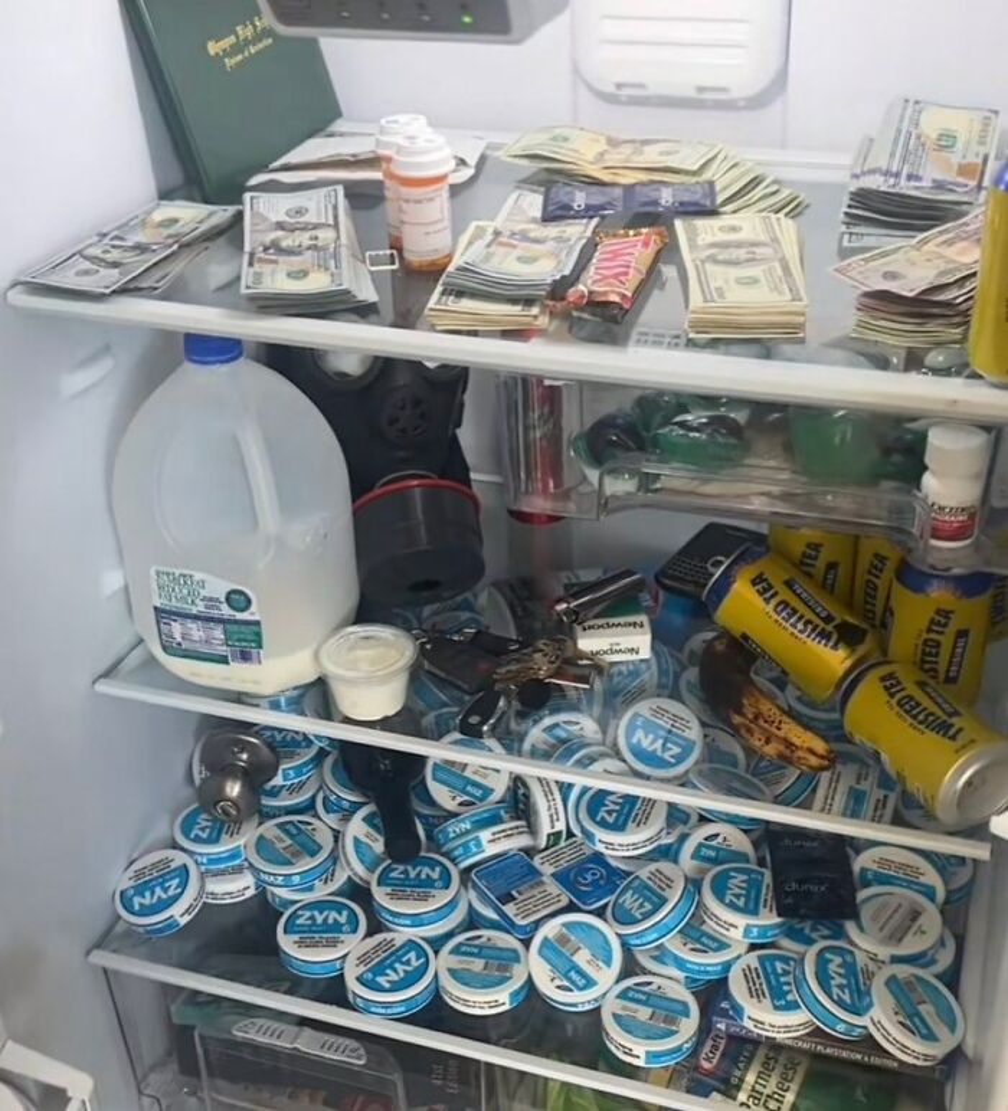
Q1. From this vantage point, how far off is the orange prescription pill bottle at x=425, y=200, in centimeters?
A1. That's 120.3 cm.

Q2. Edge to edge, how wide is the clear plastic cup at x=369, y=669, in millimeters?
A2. 63 mm, roughly.

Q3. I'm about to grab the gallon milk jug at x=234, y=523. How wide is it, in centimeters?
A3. Maybe 15.0 cm.

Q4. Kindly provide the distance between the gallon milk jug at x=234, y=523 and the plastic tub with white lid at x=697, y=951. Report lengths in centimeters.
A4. Around 41.8 cm, point to point.

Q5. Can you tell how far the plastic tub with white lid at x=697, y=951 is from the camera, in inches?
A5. Around 53.7 in.

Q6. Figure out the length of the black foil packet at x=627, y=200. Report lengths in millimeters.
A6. Approximately 107 mm.

